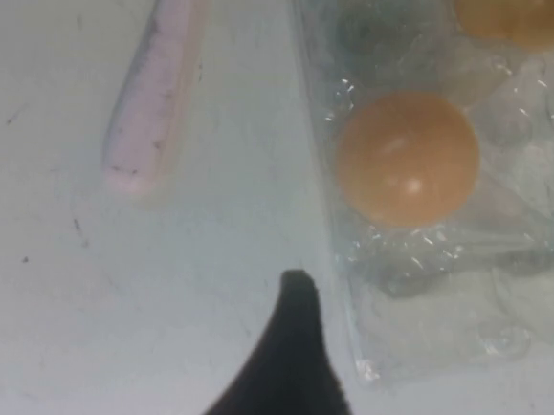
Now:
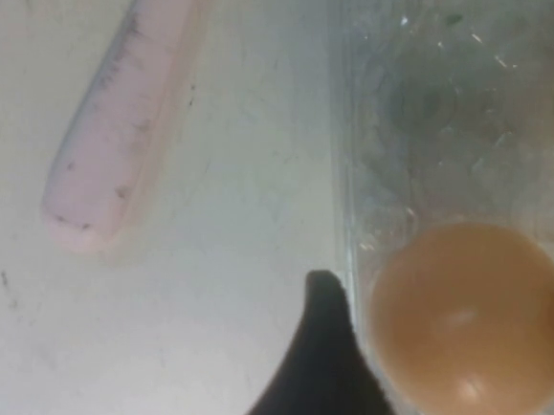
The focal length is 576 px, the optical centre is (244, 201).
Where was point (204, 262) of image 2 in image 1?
[222, 194]
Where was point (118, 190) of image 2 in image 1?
[154, 143]
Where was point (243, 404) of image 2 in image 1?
[264, 301]
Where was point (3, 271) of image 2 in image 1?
[75, 217]
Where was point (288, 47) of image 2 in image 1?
[264, 29]
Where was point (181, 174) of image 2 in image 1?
[198, 130]
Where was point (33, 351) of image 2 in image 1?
[102, 277]
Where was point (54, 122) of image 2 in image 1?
[104, 103]
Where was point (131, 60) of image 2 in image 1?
[155, 51]
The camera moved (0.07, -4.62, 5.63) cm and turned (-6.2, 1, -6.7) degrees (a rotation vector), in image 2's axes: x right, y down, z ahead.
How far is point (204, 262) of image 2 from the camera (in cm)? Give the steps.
In image 1: (222, 194)
Lens distortion: small
With the camera's turn undone = (222, 194) rotated by (6.2, -1, 6.7) degrees = (216, 128)
Disparity in y = 128 − 262 = -134 px
Pixels from centre = 128 − 201 = -73 px
Depth = (focal length × move down − pixels from centre × move ahead) / disparity = (576 × (-4.62) − (-73) × 5.63) / (-134) = (-2661.12 − (-410.99)) / (-134) = -2250.13 / (-134) = 16.8 cm
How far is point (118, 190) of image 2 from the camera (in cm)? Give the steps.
In image 1: (154, 143)
Lens distortion: small
With the camera's turn undone = (154, 143) rotated by (6.2, -1, 6.7) degrees = (153, 68)
Disparity in y = 68 − 190 = -122 px
Pixels from centre = 68 − 201 = -133 px
Depth = (focal length × move down − pixels from centre × move ahead) / disparity = (576 × (-4.62) − (-133) × 5.63) / (-122) = (-2661.12 − (-748.79)) / (-122) = -1912.33 / (-122) = 15.7 cm
